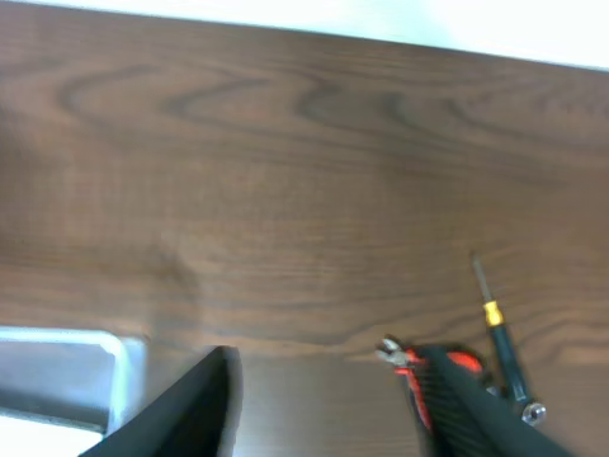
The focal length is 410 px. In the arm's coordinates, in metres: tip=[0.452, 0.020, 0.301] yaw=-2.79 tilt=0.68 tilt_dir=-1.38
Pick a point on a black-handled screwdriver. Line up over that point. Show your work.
Black-handled screwdriver: pixel (533, 410)
Spot straight below the gripper: (277, 339)
Error right in the image: about 0.255 m
Error up in the image: about -0.068 m
Image right, in the arm's axes = (cos(yaw), sin(yaw)) = (cos(-2.79), sin(-2.79)) = (-0.939, -0.344)
Image up, in the arm's axes = (-sin(yaw), cos(yaw)) = (0.344, -0.939)
Move = error right * image right + error up * image up = 0.255 * (-0.939, -0.344) + (-0.068) * (0.344, -0.939) = (-0.263, -0.024) m
Goal = tip + move = (0.452, 0.020) + (-0.263, -0.024) = (0.189, -0.004) m
Distance to move = sqrt((-0.263)^2 + (-0.024)^2) = 0.264 m
Lined up before the move (within 0.02 m)? 0.264 >= 0.02, so no
